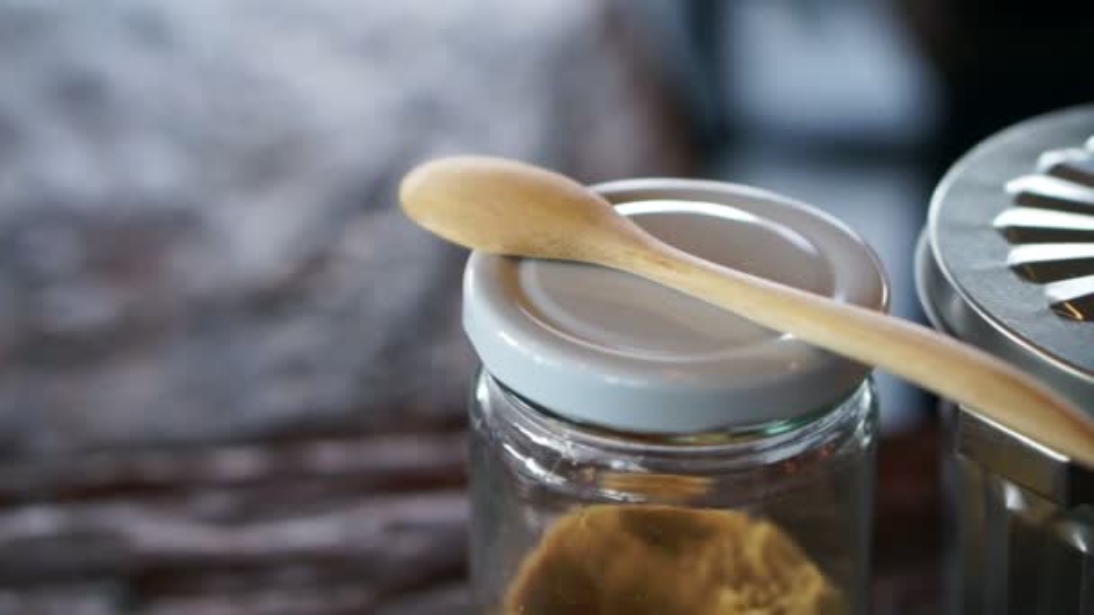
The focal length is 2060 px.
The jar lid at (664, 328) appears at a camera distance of 32.8 centimetres.
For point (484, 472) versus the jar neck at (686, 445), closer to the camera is the jar neck at (686, 445).
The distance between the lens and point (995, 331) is 34.6 centimetres.
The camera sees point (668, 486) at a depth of 34.3 centimetres.
